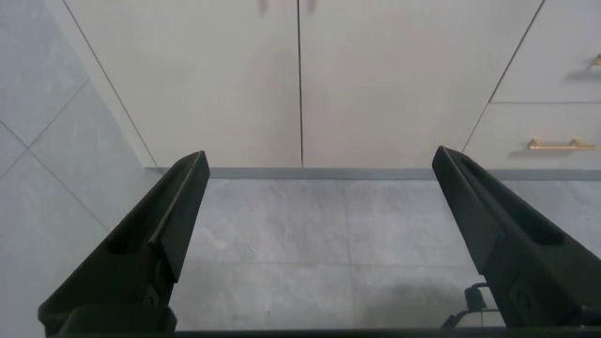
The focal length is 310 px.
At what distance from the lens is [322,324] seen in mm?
745

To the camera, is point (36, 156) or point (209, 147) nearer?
point (36, 156)

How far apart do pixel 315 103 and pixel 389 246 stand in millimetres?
457

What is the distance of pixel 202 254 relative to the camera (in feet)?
2.864

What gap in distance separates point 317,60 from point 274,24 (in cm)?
11.2

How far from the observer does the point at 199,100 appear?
72.5 centimetres

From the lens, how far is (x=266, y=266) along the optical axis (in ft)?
2.788

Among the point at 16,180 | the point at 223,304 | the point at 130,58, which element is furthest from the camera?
the point at 223,304

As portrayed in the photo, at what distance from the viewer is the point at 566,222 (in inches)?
35.73

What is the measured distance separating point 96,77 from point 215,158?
0.338 metres

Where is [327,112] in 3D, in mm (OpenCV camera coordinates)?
(64, -146, 743)

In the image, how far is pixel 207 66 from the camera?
25.78 inches

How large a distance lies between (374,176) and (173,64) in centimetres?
68.6

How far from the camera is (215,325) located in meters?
0.739

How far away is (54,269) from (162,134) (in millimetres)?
384

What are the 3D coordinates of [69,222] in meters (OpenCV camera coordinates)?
(-0.486, 0.104, 0.634)

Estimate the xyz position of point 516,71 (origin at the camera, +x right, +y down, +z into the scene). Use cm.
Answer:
(45.8, -21.4, 64.7)

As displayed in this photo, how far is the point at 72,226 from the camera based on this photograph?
643mm

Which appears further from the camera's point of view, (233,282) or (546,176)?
(546,176)

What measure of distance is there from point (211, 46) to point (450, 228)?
31.61 inches

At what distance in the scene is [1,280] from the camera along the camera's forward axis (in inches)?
19.58

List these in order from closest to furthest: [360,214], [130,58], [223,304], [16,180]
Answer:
[16,180] < [130,58] < [223,304] < [360,214]

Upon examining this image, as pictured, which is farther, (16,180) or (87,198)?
(87,198)
